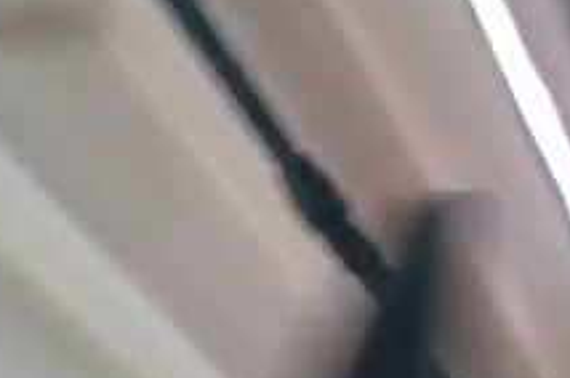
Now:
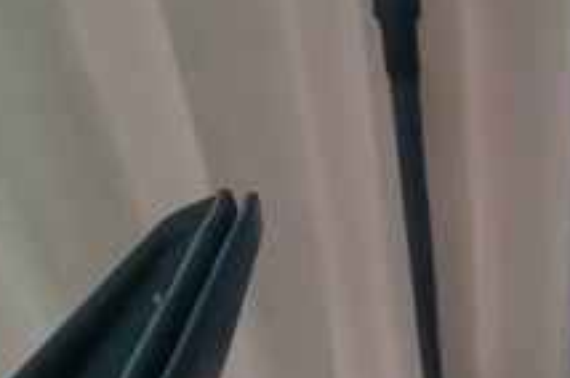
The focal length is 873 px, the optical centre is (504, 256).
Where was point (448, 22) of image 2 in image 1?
[390, 141]
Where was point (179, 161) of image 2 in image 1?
[195, 371]
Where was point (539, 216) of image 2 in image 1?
[559, 277]
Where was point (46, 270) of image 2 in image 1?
out of view
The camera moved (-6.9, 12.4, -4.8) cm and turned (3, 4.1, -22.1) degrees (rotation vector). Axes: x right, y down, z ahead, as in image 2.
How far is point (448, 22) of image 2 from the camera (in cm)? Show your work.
In image 1: (390, 141)
Lens distortion: small
With the camera's turn undone = (390, 141) rotated by (-3, -4.1, 22.1) degrees = (372, 139)
Parallax in y = 139 - 22 = 117 px
Pixels from centre = 139 - 256 = -117 px
Depth = (focal length * move down - pixels from centre * move ahead) / parallax = (873 * 12.4 - (-117) * (-4.8)) / 117 = (10825.2 - 561.6) / 117 = 10263.6 / 117 = 87.7 cm
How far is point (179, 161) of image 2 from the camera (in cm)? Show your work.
In image 1: (195, 371)
Lens distortion: small
With the camera's turn undone = (195, 371) rotated by (-3, -4.1, 22.1) degrees = (92, 279)
Parallax in y = 279 - 161 = 118 px
Pixels from centre = 279 - 256 = 23 px
Depth = (focal length * move down - pixels from centre * move ahead) / parallax = (873 * 12.4 - 23 * (-4.8)) / 118 = (10825.2 - (-110.4)) / 118 = 10935.6 / 118 = 92.7 cm
